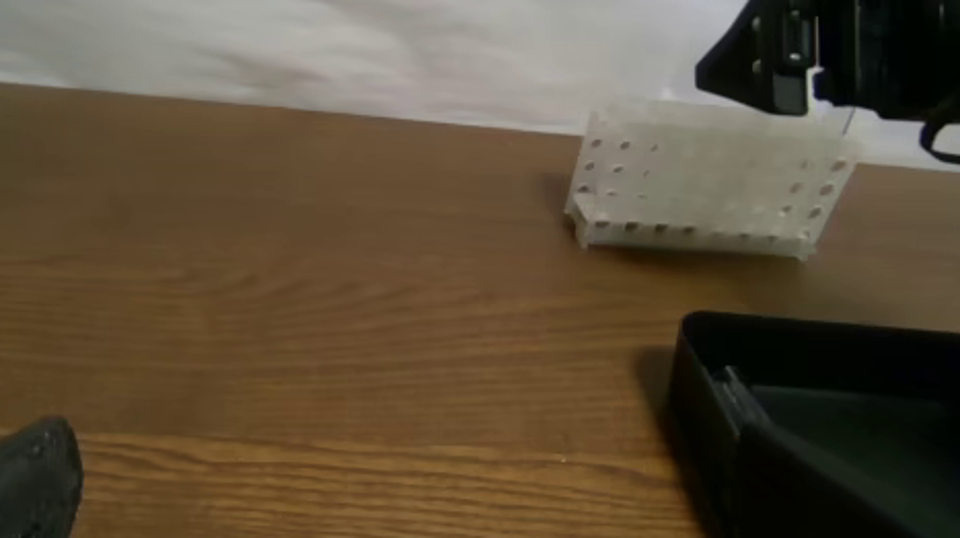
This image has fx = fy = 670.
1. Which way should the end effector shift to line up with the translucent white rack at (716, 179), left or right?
right
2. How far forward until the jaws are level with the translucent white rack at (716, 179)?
14.0 inches
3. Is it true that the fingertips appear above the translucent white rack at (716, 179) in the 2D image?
no
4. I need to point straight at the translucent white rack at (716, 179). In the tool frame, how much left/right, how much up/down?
right 8.1 inches and down 4.1 inches
